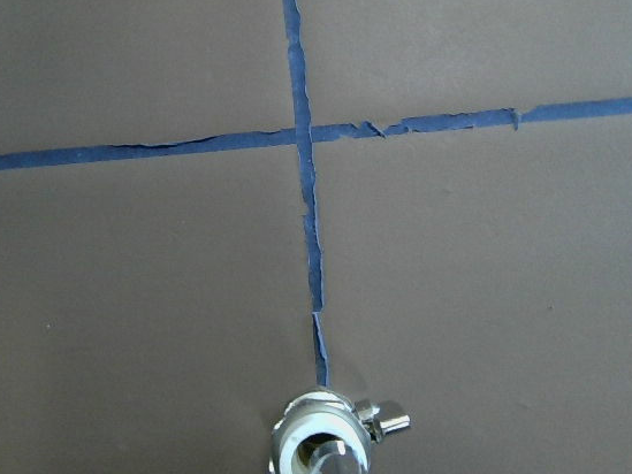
How far from the camera would you say the point at <433, 336> is? Use a full sentence.
=> The distance from the camera to the point at <433, 336> is 30.3 cm.
Please tell me the depth of the point at <276, 404> as seen from the camera. Use a full sentence.
=> The depth of the point at <276, 404> is 29.7 cm.
Straight-line distance, the point at <48, 300> to the point at <189, 251>? Use a full sentence.
=> The point at <189, 251> lies at a distance from the point at <48, 300> of about 8.6 cm.
depth from camera for the point at <172, 438>
Use a full sentence.
=> The camera sees the point at <172, 438> at a depth of 29.4 cm.
From this vantage point, how far off is the point at <48, 300>? Use a full sentence.
=> From where the picture was taken, the point at <48, 300> is about 30.5 cm away.
Depth estimate for the point at <189, 251>, please. Use a full sentence.
=> The distance between the lens and the point at <189, 251> is 31.0 cm.
What's the depth to the point at <327, 132>? Use a full sentence.
=> In camera coordinates, the point at <327, 132> has a depth of 32.0 cm.
